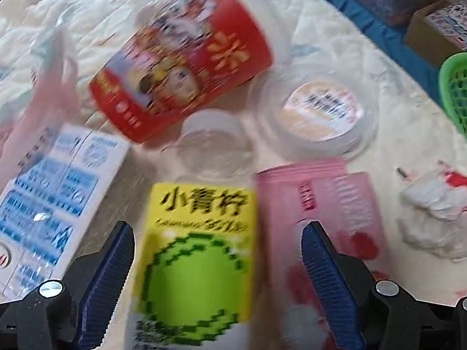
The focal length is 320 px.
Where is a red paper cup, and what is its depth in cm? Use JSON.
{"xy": [184, 63], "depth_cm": 17.2}
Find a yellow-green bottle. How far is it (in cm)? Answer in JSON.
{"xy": [194, 285], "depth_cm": 12.2}
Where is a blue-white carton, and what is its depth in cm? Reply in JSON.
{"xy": [44, 208], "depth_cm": 14.6}
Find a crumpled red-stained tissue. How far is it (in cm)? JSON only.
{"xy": [443, 213], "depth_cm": 13.7}
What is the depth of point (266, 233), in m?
0.166
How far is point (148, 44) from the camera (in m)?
0.174
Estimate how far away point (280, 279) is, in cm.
14.3
